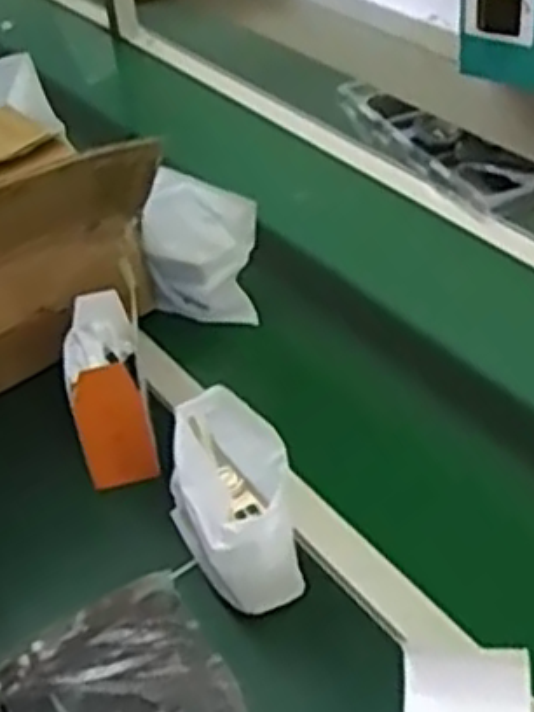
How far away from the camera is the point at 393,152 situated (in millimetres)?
1416

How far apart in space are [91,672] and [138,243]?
1.653 feet

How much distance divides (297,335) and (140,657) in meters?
0.455

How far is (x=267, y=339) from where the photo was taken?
1.137m

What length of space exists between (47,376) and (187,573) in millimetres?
313

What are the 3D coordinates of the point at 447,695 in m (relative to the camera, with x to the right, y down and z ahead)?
(0.133, 0.247, 0.788)

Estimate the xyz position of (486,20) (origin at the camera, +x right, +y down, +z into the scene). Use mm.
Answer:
(104, -159, 468)

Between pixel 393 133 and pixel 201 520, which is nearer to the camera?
pixel 201 520

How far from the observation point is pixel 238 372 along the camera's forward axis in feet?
3.838

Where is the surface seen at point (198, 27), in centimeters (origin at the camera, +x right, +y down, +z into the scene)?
(-12.9, -61.4, 183.9)

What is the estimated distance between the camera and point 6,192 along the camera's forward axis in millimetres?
893

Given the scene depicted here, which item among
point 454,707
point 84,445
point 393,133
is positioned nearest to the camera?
point 454,707

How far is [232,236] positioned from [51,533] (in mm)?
354

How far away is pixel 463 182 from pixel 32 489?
0.664 m

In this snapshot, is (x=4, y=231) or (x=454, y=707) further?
(x=4, y=231)

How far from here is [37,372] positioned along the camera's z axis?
109.3 centimetres

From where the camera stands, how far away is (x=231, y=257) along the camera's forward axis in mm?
1101

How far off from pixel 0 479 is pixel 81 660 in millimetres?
301

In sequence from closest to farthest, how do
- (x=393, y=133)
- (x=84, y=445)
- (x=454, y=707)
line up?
(x=454, y=707) → (x=84, y=445) → (x=393, y=133)

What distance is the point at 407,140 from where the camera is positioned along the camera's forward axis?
4.572 ft

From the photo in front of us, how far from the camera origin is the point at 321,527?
32.29 inches

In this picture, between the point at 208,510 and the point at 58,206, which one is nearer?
the point at 208,510

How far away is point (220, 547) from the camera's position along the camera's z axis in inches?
30.49
